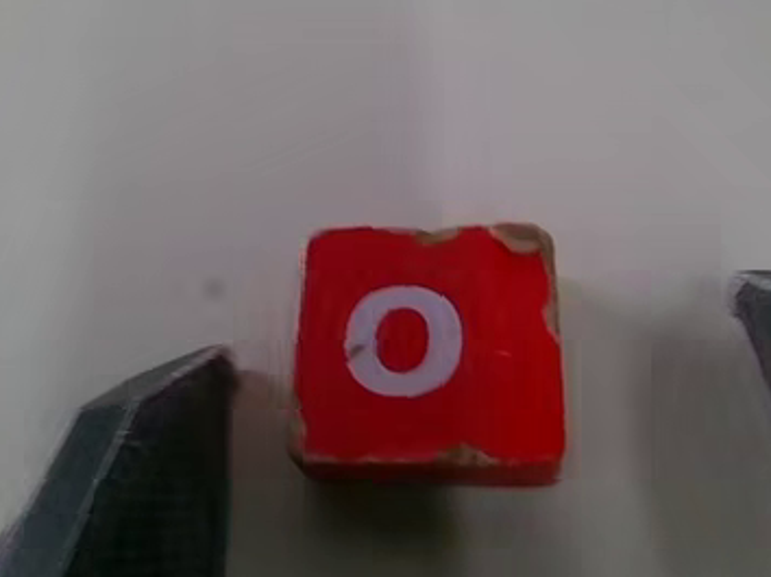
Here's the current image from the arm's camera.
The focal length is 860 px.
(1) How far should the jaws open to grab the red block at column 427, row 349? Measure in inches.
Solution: 1.2 inches
